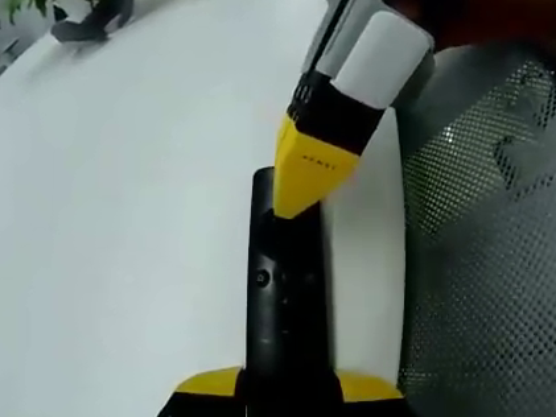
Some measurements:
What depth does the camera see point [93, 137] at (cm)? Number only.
21
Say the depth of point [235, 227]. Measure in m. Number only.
0.16
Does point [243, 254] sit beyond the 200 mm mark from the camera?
no
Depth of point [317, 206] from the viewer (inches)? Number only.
6
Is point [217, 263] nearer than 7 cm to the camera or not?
no
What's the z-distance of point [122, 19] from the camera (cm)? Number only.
38
